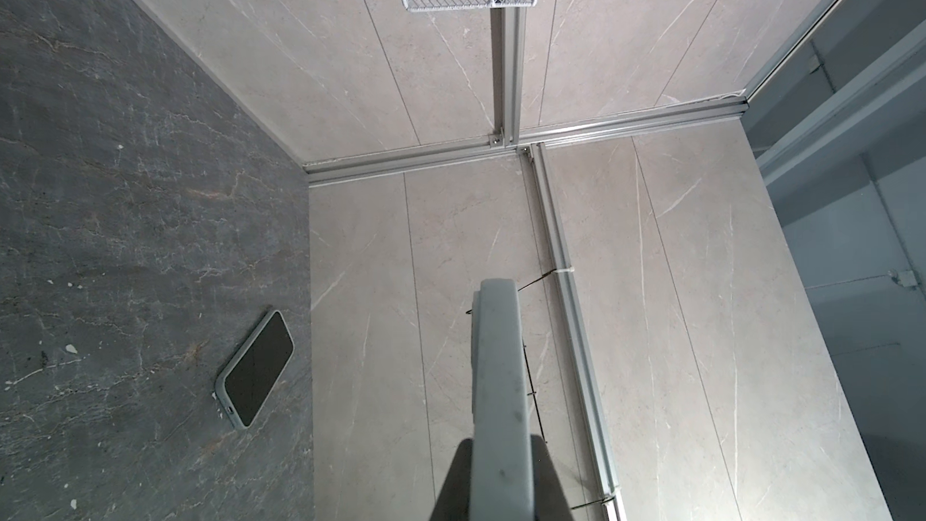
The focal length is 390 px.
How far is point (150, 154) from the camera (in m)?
0.397
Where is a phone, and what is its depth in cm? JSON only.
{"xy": [245, 382], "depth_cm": 47.6}
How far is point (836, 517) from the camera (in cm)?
64.5
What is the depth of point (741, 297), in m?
0.752
